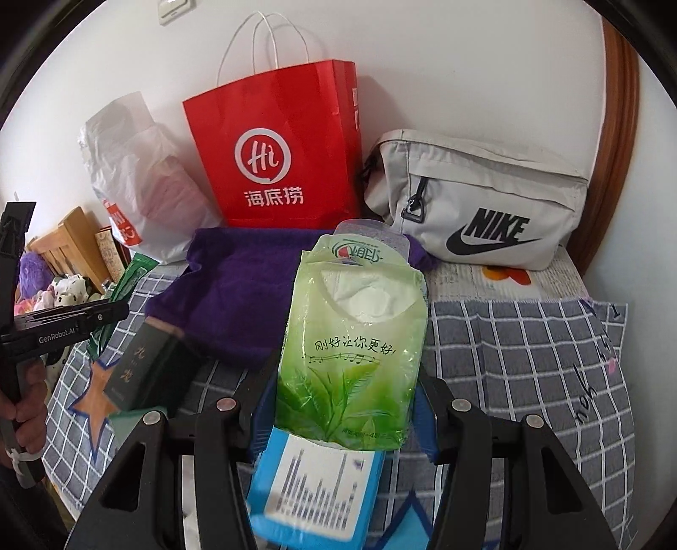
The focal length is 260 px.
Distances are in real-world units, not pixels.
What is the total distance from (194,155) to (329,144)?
0.329 meters

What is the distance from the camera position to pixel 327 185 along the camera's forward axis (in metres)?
0.330

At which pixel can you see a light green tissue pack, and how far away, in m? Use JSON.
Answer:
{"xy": [351, 360], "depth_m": 0.091}

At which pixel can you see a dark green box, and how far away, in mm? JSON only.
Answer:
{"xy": [140, 368], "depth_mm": 204}

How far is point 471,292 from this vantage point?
31.6 cm

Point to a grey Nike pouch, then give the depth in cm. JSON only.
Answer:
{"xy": [478, 199], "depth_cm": 28.4}

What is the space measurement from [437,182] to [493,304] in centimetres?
17.1

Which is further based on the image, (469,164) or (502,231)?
(502,231)

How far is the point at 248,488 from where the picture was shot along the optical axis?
0.573 feet

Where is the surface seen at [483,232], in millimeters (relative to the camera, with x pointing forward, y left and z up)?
(303, -184, 72)

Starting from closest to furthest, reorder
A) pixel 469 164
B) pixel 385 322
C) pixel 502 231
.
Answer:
pixel 385 322 → pixel 469 164 → pixel 502 231

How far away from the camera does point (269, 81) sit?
22.9 centimetres

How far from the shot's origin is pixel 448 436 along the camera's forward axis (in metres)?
0.066

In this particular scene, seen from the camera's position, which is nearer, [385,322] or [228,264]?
[385,322]

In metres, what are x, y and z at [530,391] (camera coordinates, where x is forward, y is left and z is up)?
(0.214, -0.203, -0.112)

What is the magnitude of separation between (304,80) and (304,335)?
0.952 feet

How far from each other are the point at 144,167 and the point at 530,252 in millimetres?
585

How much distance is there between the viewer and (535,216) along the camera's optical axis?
0.273 metres

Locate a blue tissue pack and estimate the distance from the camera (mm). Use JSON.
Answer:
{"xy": [313, 491], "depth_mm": 137}

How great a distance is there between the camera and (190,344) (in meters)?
0.252

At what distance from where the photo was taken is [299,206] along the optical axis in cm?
35.9
